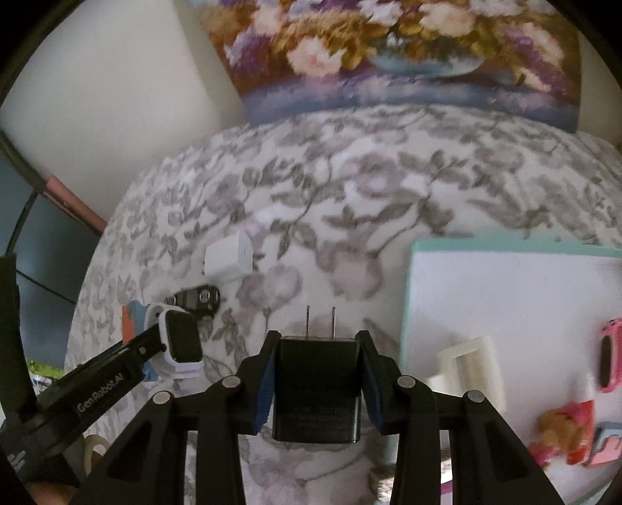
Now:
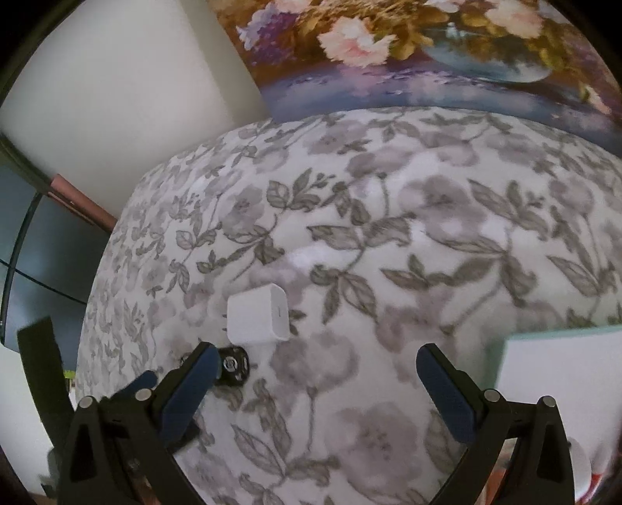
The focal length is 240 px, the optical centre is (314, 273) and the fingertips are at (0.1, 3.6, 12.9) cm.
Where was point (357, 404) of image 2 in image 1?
[301, 317]
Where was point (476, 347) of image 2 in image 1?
[397, 264]
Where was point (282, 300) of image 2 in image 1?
[247, 243]
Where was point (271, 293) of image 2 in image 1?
[239, 237]
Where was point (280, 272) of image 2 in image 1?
[247, 228]
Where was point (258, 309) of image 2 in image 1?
[228, 248]
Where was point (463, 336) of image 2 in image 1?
[386, 258]
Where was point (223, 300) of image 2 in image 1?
[203, 252]
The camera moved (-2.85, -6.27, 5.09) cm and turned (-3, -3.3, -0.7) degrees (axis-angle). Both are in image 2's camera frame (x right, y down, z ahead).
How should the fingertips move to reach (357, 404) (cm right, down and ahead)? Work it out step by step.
Same point in image 1: (301, 317)
Lens distortion: too large to triangulate
Estimated depth ≈ 14.3 cm
Right of the camera ≈ 2.9 cm
Down from the camera ≈ 8.9 cm
Offset = (right, down, depth) − fingertips = (2.9, 8.9, 14.3) − (0.1, 3.6, 12.9) = (2.8, 5.3, 1.4) cm
Is that point where the fingertips would close? no
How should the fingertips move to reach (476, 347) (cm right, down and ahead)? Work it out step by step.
Same point in image 1: (397, 264)
Lens distortion: too large to triangulate
Estimated depth ≈ 12.5 cm
Right of the camera ≈ 10.6 cm
Down from the camera ≈ 4.8 cm
Offset = (right, down, depth) − fingertips = (10.6, 4.8, 12.5) − (0.1, 3.6, 12.9) = (10.5, 1.2, -0.4) cm
Is that point where the fingertips would close? no
